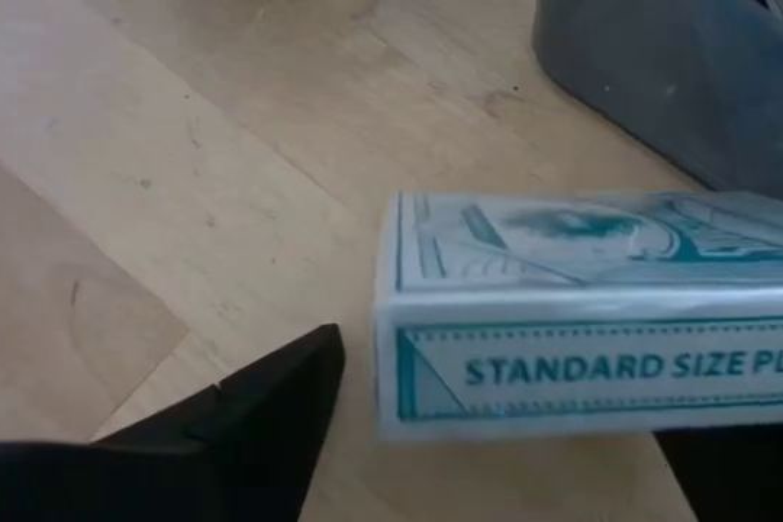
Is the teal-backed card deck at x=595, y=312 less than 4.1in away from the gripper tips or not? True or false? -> True.
